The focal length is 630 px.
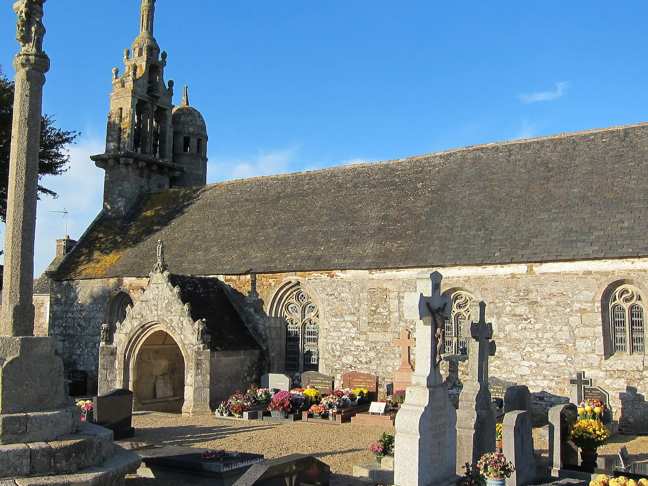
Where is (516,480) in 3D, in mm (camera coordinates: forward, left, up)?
(9232, -2774, -3435)

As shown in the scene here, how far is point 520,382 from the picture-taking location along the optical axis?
54.3 feet

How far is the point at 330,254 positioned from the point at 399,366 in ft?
13.6

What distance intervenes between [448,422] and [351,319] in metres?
11.0

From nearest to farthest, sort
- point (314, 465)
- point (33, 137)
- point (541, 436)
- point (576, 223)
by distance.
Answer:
point (314, 465)
point (33, 137)
point (541, 436)
point (576, 223)

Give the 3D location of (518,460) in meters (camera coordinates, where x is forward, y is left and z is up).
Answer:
(9.37, -2.84, -3.19)

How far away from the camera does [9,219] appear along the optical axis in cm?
755

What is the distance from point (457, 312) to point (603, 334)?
3763 mm

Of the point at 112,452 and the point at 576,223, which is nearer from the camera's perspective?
the point at 112,452

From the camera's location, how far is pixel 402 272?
1816cm

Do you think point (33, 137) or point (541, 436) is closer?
point (33, 137)

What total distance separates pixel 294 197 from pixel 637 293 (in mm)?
12164

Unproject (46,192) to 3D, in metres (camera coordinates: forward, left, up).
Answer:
(29.39, 13.24, 2.39)

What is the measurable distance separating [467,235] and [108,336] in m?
12.5

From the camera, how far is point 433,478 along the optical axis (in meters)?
7.50

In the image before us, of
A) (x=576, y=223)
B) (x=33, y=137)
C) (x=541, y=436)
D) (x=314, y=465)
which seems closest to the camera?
(x=314, y=465)

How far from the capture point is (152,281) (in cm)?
1850

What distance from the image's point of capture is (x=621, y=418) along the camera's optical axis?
15.2 metres

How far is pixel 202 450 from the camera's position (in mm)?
10034

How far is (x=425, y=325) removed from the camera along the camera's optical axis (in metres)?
7.99

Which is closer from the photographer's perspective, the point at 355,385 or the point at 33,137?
the point at 33,137

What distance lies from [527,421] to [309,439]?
17.0 ft

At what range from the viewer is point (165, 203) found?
27.3 m
